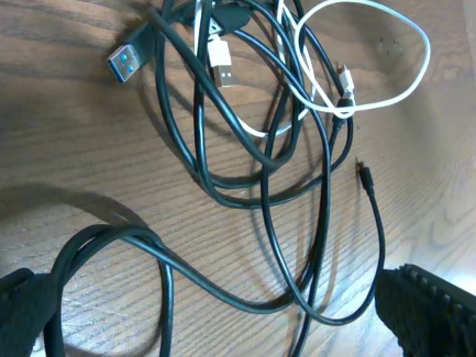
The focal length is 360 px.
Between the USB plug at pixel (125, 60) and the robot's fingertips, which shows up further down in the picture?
the robot's fingertips
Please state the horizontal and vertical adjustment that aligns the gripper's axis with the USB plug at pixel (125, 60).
41 mm to the left, 41 mm up
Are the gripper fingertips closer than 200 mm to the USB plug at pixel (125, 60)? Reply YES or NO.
YES
